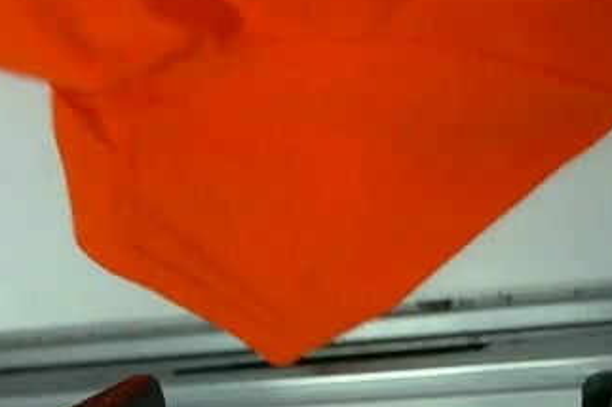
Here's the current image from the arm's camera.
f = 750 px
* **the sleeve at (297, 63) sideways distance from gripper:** 2.8cm left
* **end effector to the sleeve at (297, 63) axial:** 14.0cm
